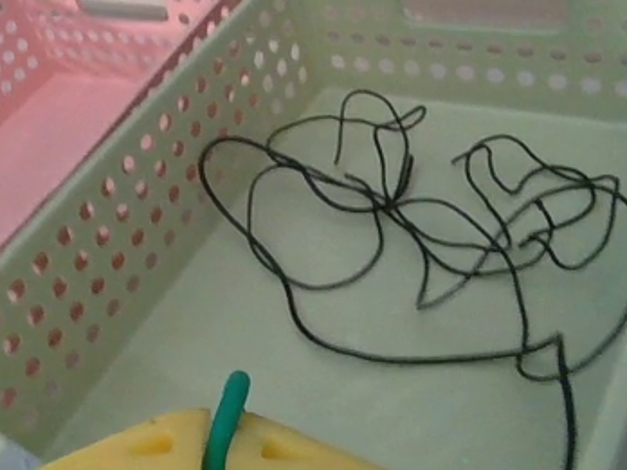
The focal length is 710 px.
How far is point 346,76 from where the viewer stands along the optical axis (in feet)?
1.313

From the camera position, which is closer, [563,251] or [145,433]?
[145,433]

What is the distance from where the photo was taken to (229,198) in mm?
363

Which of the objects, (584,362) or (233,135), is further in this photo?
(233,135)

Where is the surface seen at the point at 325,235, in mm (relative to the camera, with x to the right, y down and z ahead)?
(5, 0, 341)

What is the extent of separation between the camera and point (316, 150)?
0.382 meters

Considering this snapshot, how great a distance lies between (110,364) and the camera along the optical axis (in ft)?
1.025

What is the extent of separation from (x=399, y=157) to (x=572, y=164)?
7.9 centimetres

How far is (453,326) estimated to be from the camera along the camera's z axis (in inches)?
11.53

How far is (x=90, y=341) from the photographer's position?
0.301 meters

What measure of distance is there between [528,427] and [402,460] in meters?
0.044

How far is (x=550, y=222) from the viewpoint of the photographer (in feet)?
1.033

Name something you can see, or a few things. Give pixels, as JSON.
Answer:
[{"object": "green strand", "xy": [220, 445]}]

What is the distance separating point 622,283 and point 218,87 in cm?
19.4

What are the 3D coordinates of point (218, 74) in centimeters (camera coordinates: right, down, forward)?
(-4.7, -7.9, 34.3)

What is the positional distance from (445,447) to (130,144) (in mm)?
174

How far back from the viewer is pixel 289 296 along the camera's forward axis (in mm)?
317

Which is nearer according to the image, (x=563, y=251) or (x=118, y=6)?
(x=563, y=251)
